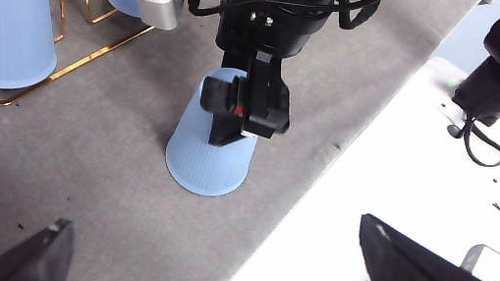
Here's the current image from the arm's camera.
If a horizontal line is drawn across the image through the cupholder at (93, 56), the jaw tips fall below it.
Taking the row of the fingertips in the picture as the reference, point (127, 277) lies below it.
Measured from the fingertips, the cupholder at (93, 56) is 15.6 in away.
